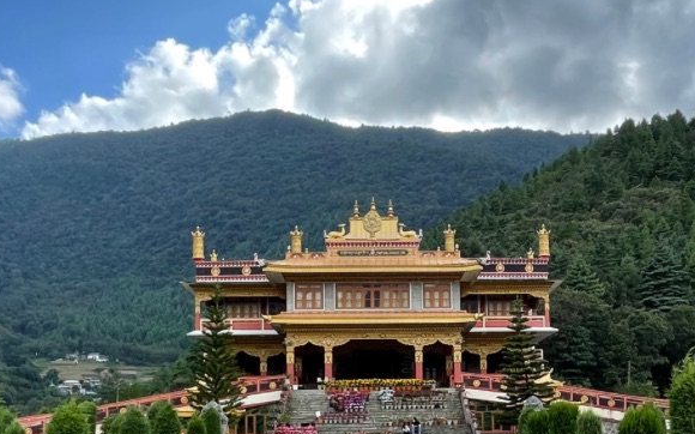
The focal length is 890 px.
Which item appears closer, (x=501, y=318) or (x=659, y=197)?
(x=501, y=318)

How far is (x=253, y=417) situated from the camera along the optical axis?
32513 mm

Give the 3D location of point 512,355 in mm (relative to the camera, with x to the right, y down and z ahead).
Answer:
(5575, 4682, 29321)

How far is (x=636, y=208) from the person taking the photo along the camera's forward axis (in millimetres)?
69449

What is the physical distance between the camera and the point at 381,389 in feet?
111

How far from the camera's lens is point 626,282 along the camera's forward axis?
52.8 m

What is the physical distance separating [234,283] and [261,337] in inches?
117

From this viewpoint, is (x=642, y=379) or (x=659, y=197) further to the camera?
(x=659, y=197)

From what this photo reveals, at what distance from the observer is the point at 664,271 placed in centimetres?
5139

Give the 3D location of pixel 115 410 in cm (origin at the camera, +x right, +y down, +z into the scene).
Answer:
(-868, 733, 3361)

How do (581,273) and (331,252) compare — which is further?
(581,273)

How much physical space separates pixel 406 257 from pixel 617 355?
1364 centimetres

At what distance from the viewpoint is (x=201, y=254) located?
42.9m

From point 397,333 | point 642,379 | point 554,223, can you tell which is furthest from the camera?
point 554,223

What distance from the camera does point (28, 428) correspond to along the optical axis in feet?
95.1

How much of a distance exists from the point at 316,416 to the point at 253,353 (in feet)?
32.6

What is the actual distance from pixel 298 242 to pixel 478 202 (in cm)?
4199

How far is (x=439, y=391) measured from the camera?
109 ft

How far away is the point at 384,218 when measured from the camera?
131 ft

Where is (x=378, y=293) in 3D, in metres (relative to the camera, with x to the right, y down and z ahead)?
(1.38, 3.36, 38.58)

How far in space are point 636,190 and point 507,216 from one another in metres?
11.5

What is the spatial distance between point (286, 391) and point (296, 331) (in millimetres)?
3766

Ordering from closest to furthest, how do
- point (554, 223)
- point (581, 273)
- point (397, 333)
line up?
point (397, 333), point (581, 273), point (554, 223)
